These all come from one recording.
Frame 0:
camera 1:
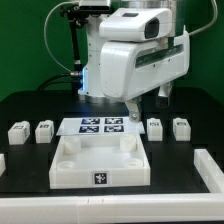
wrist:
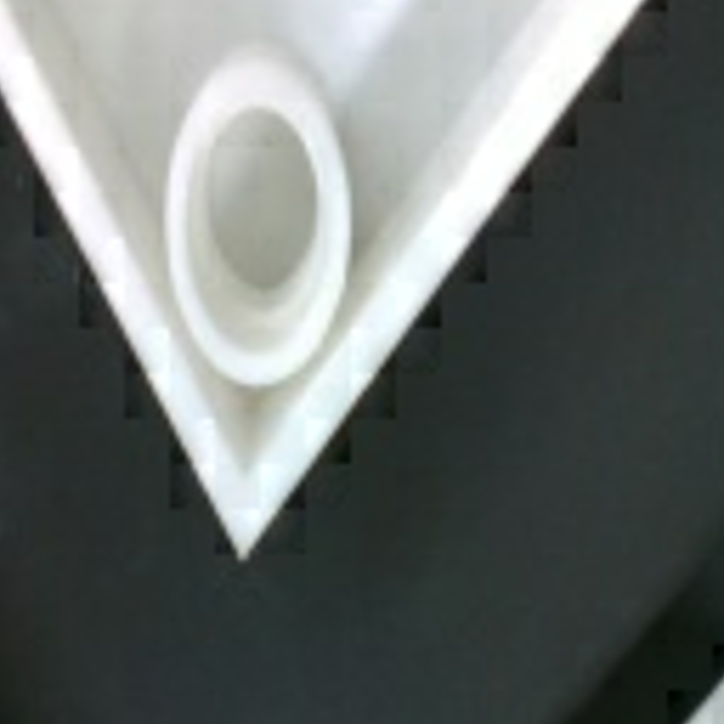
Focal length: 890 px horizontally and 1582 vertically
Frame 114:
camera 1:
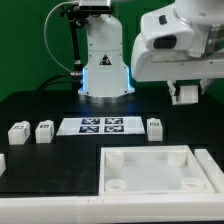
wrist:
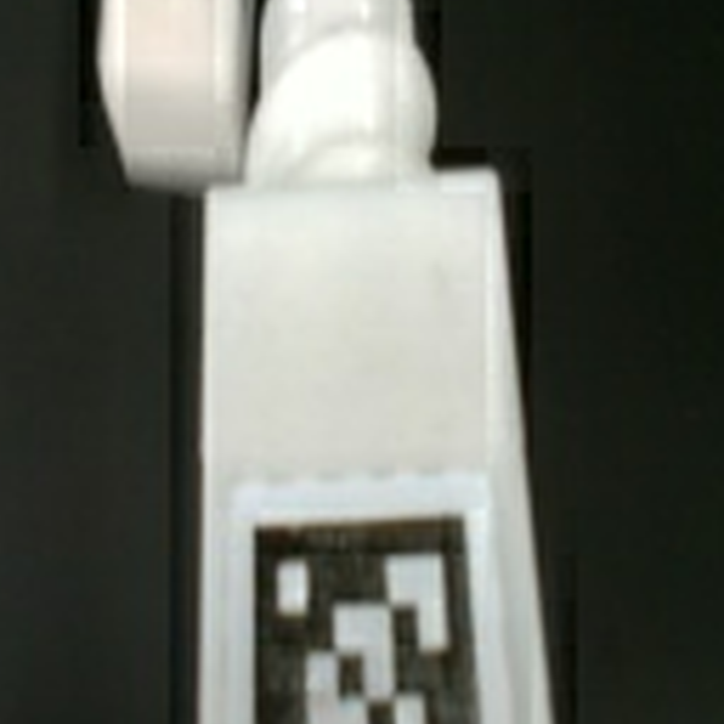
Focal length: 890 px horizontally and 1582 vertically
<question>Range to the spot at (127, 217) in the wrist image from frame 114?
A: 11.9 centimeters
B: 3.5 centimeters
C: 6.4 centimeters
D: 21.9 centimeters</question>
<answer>D: 21.9 centimeters</answer>
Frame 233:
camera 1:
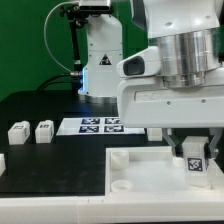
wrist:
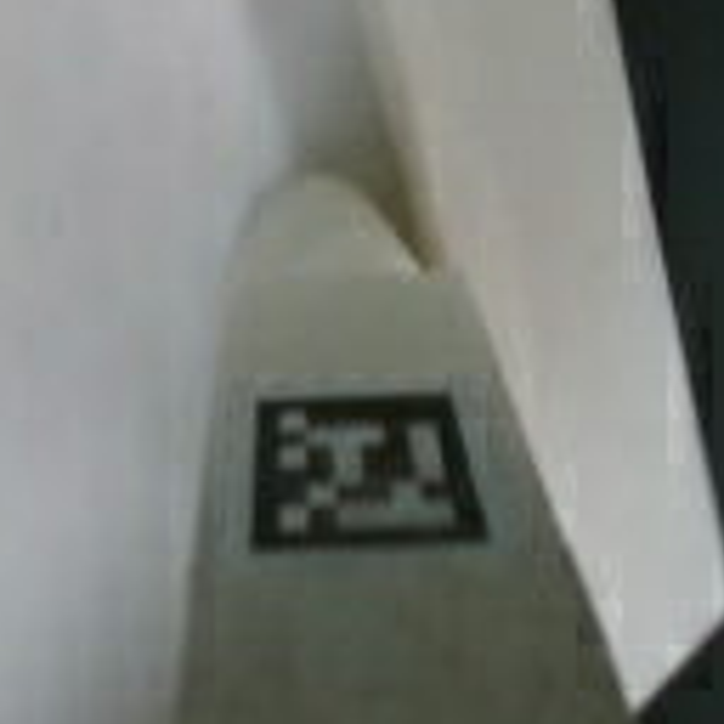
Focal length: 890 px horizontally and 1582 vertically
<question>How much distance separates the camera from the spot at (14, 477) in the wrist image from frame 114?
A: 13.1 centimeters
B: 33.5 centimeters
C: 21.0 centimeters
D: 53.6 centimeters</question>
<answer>C: 21.0 centimeters</answer>
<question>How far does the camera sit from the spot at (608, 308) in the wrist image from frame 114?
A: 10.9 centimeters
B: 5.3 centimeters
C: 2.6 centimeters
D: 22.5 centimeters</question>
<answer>D: 22.5 centimeters</answer>
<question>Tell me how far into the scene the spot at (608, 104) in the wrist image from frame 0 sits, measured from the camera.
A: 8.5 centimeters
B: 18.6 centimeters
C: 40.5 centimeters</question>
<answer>B: 18.6 centimeters</answer>
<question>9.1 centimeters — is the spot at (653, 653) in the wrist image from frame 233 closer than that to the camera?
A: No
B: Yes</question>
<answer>A: No</answer>
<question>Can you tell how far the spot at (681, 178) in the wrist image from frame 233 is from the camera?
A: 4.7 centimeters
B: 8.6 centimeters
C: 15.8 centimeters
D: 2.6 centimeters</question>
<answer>C: 15.8 centimeters</answer>
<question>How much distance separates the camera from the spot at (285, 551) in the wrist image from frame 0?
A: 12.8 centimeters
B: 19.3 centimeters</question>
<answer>B: 19.3 centimeters</answer>
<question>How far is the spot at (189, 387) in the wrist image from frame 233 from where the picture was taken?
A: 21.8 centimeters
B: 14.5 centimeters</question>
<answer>B: 14.5 centimeters</answer>
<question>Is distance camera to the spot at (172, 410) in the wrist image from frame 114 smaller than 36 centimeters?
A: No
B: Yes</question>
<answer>B: Yes</answer>
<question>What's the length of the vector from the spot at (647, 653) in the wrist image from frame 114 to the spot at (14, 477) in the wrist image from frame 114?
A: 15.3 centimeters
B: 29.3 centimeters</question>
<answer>A: 15.3 centimeters</answer>
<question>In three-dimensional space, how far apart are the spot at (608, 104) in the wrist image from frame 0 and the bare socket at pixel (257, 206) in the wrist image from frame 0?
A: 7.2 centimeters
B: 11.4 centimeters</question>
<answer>A: 7.2 centimeters</answer>
